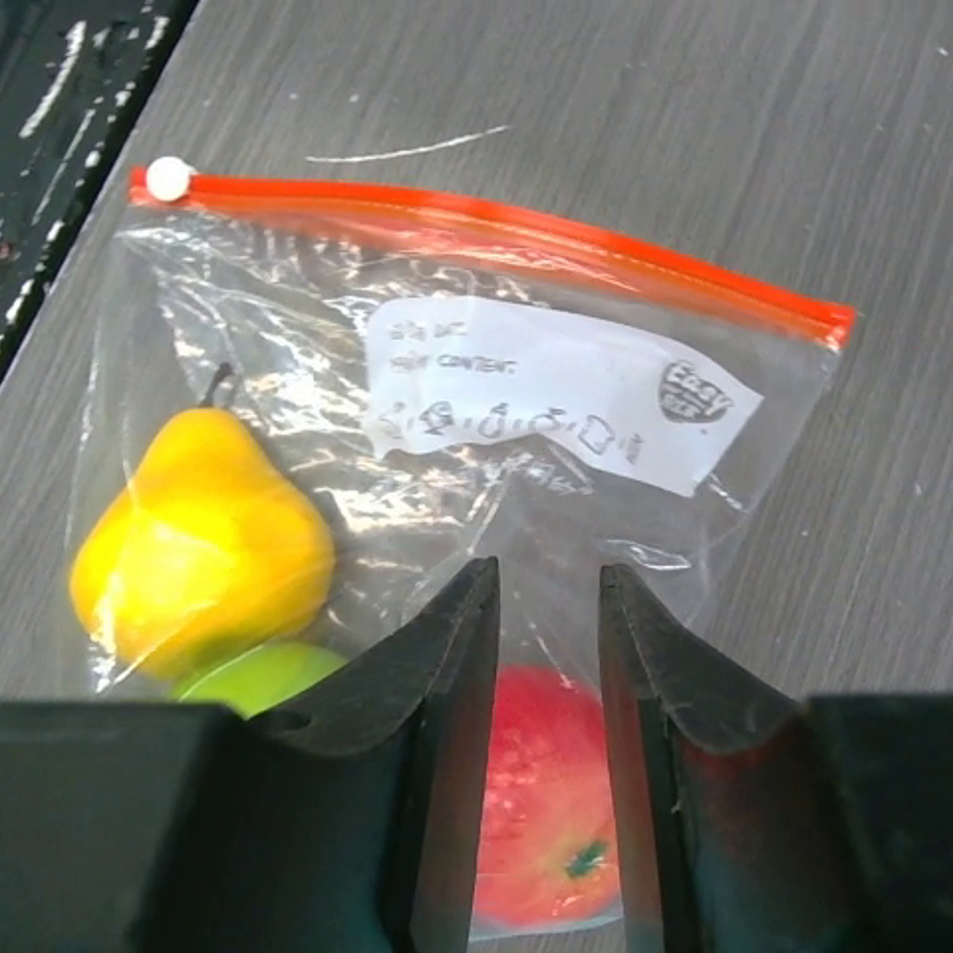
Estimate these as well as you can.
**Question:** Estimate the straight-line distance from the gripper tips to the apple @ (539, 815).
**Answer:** 10.8 centimeters.

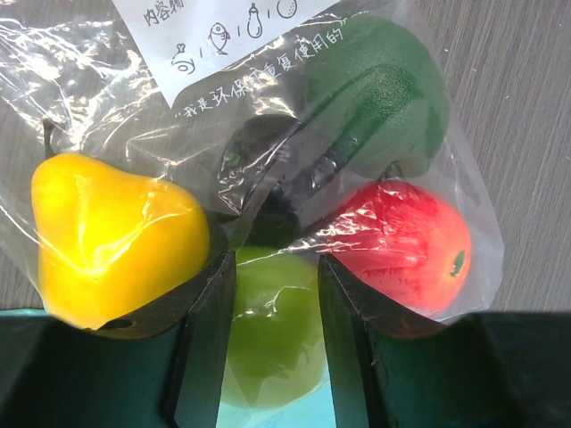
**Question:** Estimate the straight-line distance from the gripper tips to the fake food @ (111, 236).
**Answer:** 6.4 centimeters.

